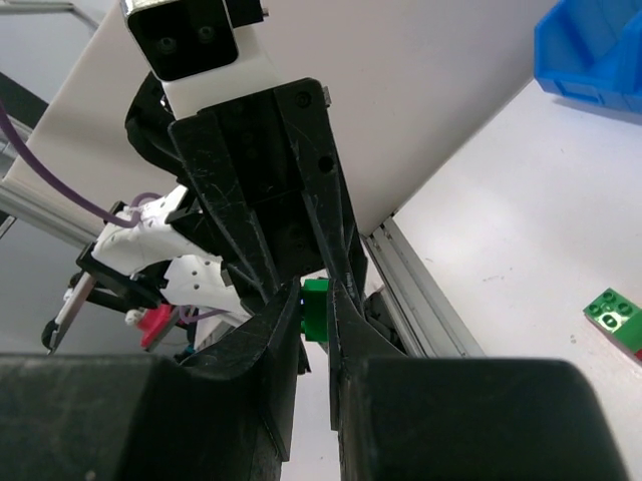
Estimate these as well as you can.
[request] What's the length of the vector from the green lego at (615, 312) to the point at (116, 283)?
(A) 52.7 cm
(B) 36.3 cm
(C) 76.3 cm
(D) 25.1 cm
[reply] A
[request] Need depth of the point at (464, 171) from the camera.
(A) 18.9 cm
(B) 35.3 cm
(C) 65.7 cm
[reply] C
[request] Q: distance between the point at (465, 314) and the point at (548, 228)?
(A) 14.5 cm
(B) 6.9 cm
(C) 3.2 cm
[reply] A
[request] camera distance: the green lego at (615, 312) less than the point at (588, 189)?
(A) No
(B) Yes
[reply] B
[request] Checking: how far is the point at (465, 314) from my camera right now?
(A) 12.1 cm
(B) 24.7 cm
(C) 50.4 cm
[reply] C
